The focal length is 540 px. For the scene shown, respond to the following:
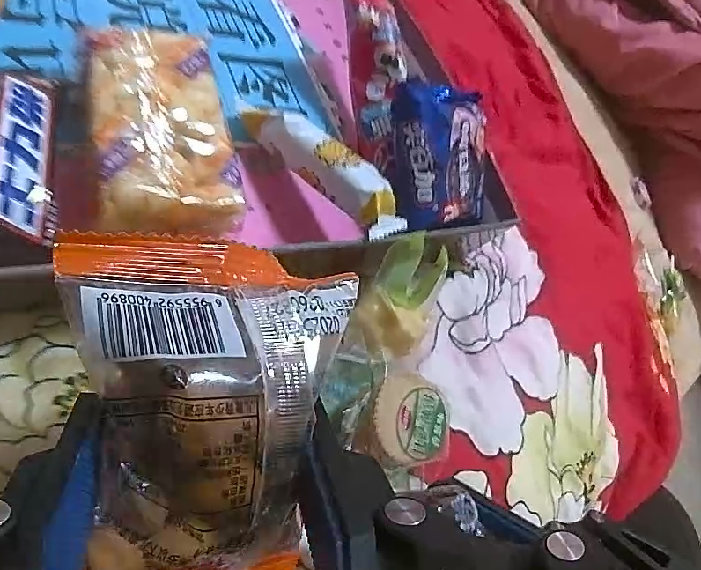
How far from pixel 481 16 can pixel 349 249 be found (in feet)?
1.349

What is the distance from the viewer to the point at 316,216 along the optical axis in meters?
0.225

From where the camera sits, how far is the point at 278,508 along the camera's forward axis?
0.105 meters

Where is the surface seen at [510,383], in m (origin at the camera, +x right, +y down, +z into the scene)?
(0.082, 0.048, 0.262)

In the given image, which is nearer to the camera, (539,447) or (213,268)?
(213,268)

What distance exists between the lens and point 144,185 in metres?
0.146

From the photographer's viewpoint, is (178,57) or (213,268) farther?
(178,57)

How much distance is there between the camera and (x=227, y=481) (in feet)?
0.309

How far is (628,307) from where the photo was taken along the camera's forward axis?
0.394 meters

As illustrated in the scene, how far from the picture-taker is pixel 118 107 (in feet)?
0.497

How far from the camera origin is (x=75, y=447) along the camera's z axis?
83 mm

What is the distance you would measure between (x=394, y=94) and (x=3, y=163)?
0.157 m

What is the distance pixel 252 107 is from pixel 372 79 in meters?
0.058

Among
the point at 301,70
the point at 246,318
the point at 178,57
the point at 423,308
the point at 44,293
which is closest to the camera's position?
the point at 246,318

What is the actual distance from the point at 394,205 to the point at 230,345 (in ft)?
0.413

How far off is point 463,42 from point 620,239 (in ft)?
0.722

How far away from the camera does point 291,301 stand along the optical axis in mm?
110

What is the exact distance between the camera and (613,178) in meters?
0.540

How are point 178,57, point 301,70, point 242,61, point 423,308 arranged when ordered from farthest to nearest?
point 301,70 → point 242,61 → point 423,308 → point 178,57

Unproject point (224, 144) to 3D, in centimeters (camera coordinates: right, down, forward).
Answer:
(-4.0, -4.6, 16.8)

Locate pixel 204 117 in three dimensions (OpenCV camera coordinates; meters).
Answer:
(-0.047, -0.056, 0.169)

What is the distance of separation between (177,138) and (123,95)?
23 mm

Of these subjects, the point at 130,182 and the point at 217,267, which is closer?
the point at 217,267
